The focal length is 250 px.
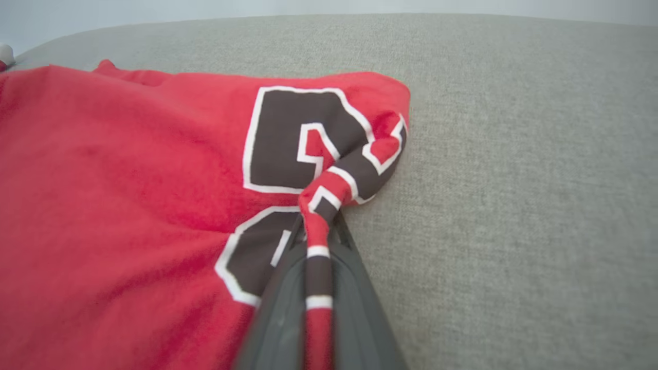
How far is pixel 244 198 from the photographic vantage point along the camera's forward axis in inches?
3.96

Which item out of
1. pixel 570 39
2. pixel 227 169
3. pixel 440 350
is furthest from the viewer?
pixel 570 39

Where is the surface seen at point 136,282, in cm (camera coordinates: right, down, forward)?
(-6.9, 2.8, 8.7)

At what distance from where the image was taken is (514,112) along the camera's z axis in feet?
0.427

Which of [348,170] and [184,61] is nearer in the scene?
[348,170]

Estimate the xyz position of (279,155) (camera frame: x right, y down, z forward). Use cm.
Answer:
(-2.0, -1.9, 10.0)

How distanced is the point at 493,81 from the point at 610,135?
0.064m

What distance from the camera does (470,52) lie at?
0.173 m

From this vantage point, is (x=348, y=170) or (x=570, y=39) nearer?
(x=348, y=170)

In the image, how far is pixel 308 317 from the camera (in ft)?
0.213

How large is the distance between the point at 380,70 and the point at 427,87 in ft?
0.118

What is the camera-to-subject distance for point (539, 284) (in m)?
0.083

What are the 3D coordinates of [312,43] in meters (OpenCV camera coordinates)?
(-0.015, -0.134, 0.207)

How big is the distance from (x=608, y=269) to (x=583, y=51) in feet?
0.558

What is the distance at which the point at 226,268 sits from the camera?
3.37 inches

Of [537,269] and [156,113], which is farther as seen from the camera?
[156,113]

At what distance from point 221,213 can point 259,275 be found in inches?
1.26

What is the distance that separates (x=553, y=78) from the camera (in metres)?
0.145

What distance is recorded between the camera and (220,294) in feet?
0.270

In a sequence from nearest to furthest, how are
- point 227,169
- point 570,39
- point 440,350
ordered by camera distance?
point 440,350, point 227,169, point 570,39

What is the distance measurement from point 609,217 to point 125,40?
444 mm

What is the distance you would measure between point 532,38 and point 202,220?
25.3 cm

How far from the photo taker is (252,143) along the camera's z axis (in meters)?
0.100
